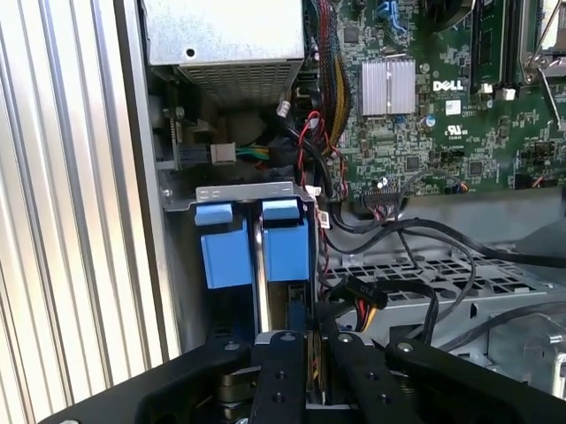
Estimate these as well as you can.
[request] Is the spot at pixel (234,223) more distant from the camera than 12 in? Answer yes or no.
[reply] no
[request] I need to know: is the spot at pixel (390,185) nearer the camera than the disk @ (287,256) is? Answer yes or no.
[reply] no
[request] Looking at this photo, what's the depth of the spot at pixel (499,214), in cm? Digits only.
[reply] 32.9
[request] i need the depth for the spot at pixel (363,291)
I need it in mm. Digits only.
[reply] 172
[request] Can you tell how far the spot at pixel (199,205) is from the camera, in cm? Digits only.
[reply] 16.1
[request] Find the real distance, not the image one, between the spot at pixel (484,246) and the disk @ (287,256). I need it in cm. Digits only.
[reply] 22.8
